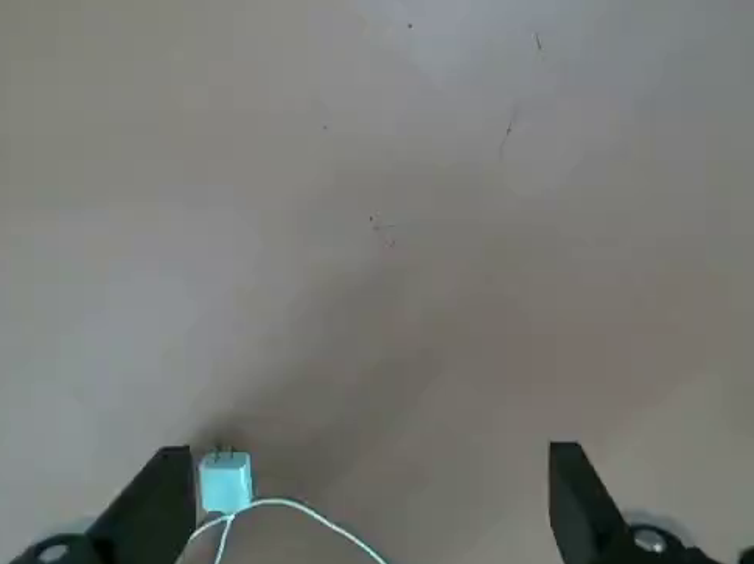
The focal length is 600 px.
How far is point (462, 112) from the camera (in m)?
0.477
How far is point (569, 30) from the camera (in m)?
0.461
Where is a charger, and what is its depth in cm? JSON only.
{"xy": [226, 471], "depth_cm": 52.6}
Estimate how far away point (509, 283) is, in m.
0.509
